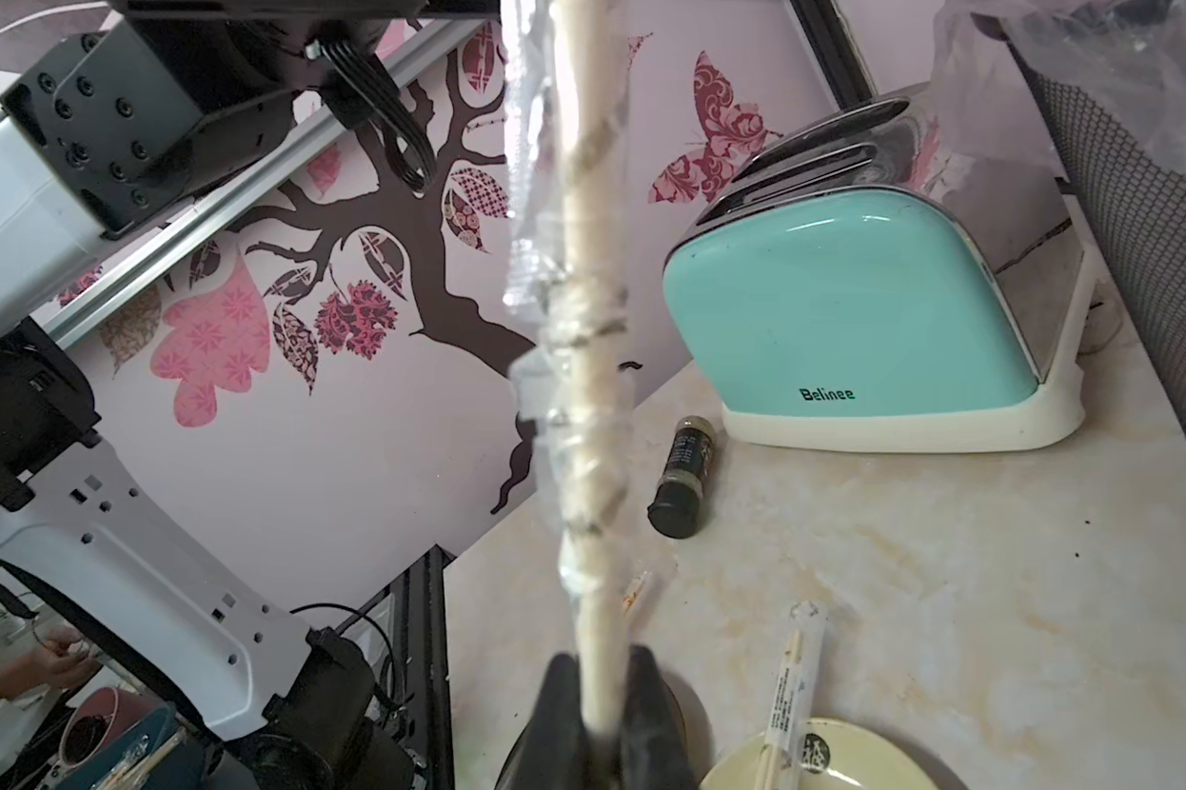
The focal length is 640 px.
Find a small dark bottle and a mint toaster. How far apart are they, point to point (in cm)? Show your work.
Small dark bottle: at (674, 506), depth ≈ 53.2 cm
Mint toaster: at (859, 336), depth ≈ 42.7 cm
Offset in the image plane ≈ 17.4 cm
Depth offset = 53.2 - 42.7 = 10.5 cm
Distance = √(offset in the image plane² + depth offset²) = √(17.4² + 10.5²) = 20.3 cm
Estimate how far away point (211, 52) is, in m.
0.22
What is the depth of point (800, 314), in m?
0.45
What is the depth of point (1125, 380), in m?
0.42
